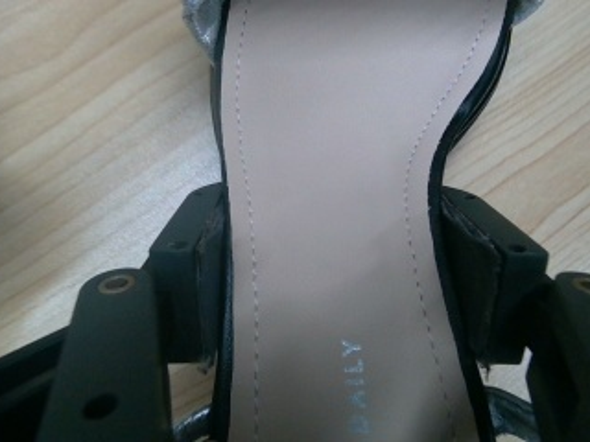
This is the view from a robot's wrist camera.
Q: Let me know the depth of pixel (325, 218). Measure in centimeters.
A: Approximately 9.2 centimeters.
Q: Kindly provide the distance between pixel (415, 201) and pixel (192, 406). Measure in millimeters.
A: They're about 82 millimeters apart.
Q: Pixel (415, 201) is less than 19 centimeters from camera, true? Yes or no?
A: Yes
